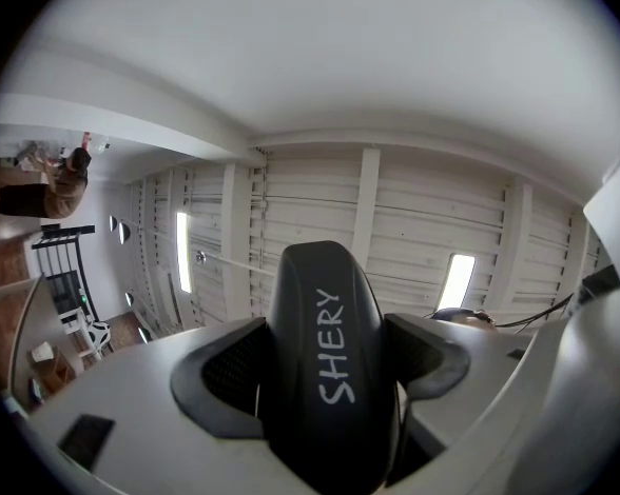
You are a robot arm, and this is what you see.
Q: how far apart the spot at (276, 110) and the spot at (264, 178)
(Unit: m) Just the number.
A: 1.01
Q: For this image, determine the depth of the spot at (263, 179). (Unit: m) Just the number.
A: 1.98
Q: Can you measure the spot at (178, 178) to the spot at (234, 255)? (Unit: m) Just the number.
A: 2.32
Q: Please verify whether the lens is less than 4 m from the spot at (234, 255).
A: yes
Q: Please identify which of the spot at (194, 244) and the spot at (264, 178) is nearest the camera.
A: spot at (264, 178)
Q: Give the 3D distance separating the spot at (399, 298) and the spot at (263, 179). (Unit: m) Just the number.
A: 2.27
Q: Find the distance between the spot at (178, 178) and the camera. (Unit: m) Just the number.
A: 2.56
